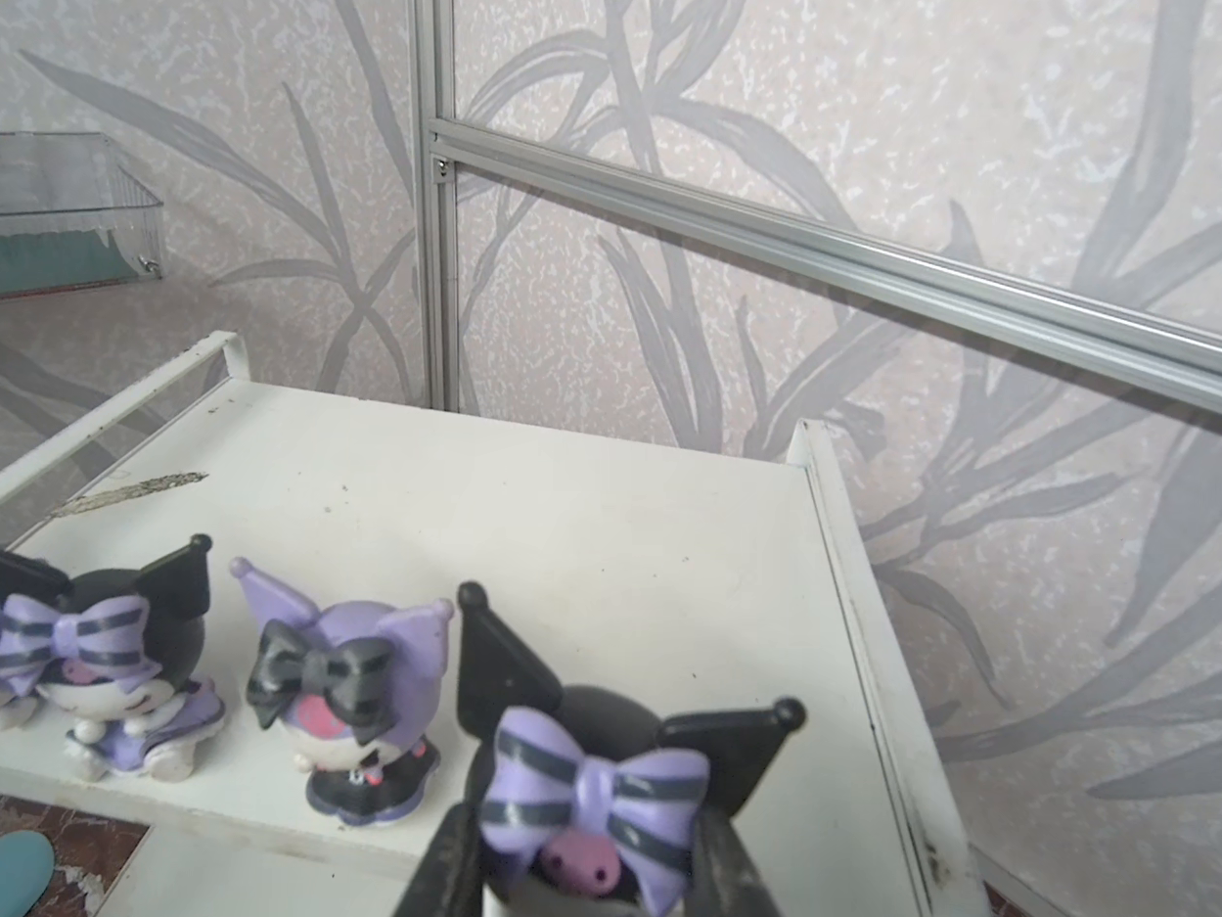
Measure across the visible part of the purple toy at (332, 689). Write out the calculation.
Actual size: about 5.0 cm
Endpoints: (321, 812), (340, 603)
Apparent size = sqrt((340 - 321)^2 + (812 - 603)^2) = 210 px
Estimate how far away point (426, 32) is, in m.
0.646
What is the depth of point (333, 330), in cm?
73.3
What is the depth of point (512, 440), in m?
0.311
